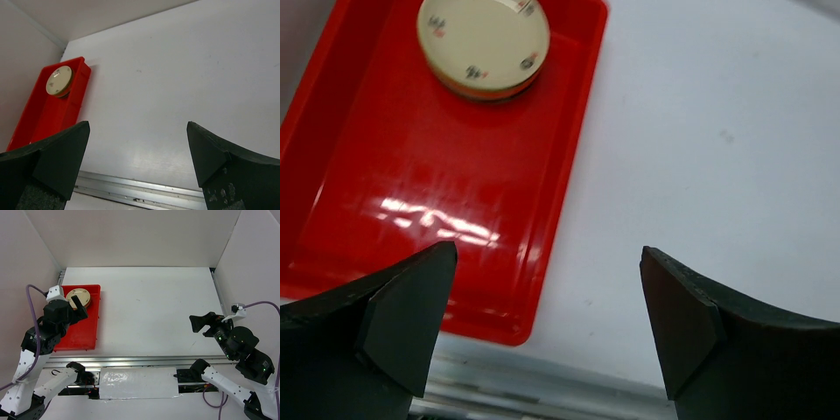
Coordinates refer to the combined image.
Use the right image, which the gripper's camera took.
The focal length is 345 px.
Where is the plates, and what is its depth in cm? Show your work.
Position in the image: (483, 44)
Opposite edges: (423, 50), (547, 50)
Span in pixels = 547 - 423 = 124 px
Actual span ≈ 14.7 cm
Distance from the camera = focal length × actual span / span in pixels = 345 × 14.7 / 124 = 40.9 cm
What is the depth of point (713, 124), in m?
0.531
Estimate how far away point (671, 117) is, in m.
0.516
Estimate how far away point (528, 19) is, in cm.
42.3
